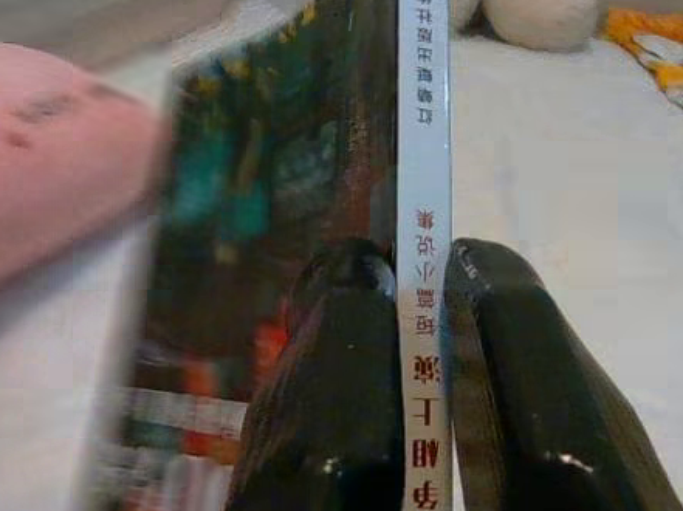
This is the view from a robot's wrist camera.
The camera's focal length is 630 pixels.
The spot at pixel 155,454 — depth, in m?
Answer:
0.153
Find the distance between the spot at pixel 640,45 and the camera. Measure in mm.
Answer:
1075
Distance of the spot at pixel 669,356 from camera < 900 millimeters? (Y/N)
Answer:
Y
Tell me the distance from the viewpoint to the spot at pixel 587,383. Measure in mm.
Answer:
66
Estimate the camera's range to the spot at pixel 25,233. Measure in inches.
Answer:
13.9
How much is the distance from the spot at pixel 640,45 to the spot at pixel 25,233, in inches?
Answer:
42.0
